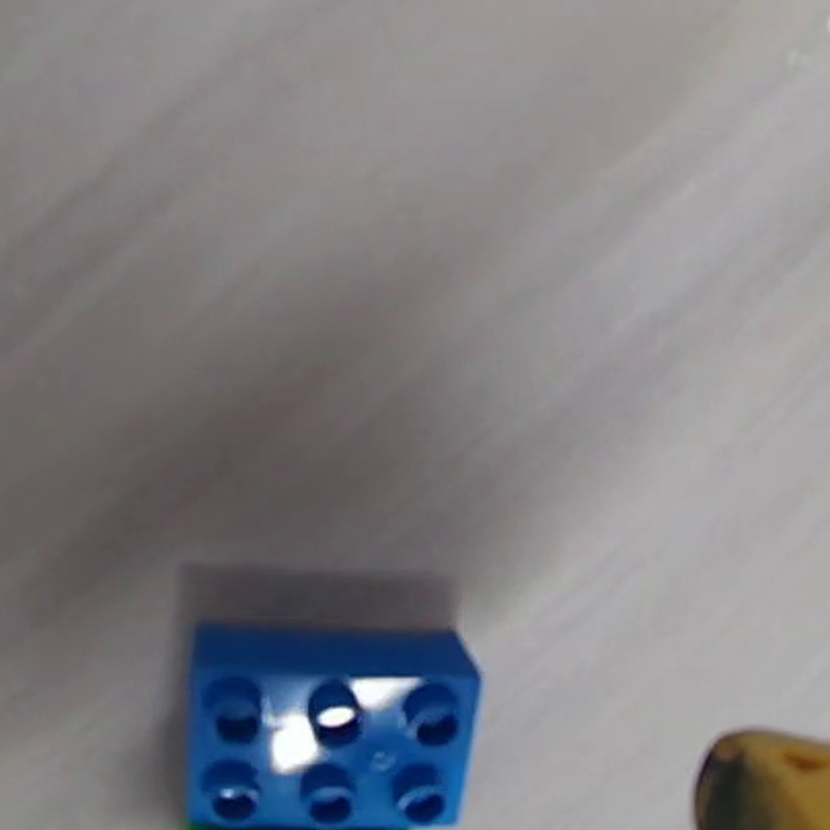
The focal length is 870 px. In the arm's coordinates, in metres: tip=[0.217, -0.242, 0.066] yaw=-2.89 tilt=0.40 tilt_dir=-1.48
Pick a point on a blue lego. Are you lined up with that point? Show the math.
Blue lego: at (315, 730)
Where the gripper would land: (300, 666)
Offset right in the image ≈ 0.003 m
Offset up in the image ≈ -0.010 m
Image right, in the arm's axes = (cos(yaw), sin(yaw)) = (cos(-2.89), sin(-2.89)) = (-0.969, -0.249)
Image up, in the arm's axes = (-sin(yaw), cos(yaw)) = (0.249, -0.969)
Move = offset right × image right + offset up × image up = 0.003 × (-0.969, -0.249) + (-0.010) × (0.249, -0.969) = (-0.005, 0.009) m
Target = tip + move = (0.217, -0.242) + (-0.005, 0.009) = (0.212, -0.233) m
Distance to move = √((-0.005)² + 0.009²) = 0.010 m
Lined up (within 0.02 m)? 0.010 < 0.02, so yes
